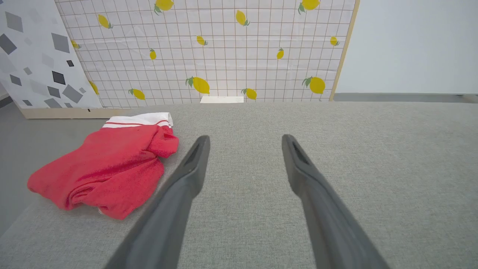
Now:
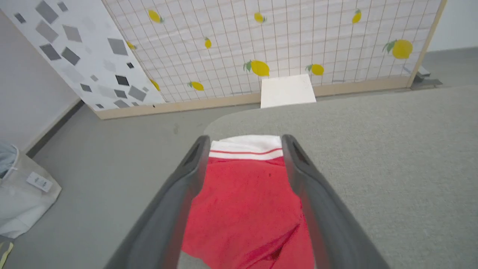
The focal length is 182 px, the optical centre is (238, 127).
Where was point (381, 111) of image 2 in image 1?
[266, 107]
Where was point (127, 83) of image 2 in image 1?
[63, 82]
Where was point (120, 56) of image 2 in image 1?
[61, 53]
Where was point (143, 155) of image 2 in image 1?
hidden
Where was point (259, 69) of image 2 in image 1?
[200, 86]
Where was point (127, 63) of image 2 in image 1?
[68, 61]
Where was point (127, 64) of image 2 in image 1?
[67, 62]
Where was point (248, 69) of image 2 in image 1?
[190, 85]
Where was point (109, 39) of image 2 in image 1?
[52, 34]
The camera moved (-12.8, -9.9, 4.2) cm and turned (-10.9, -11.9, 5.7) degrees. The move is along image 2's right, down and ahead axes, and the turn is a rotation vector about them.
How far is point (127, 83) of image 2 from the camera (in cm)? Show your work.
Same point in image 1: (63, 82)
Lens distortion: too large to triangulate
Estimated depth ~ 97.4 cm
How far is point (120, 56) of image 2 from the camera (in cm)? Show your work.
Same point in image 1: (61, 53)
Lens distortion: too large to triangulate
Estimated depth ~ 85.5 cm
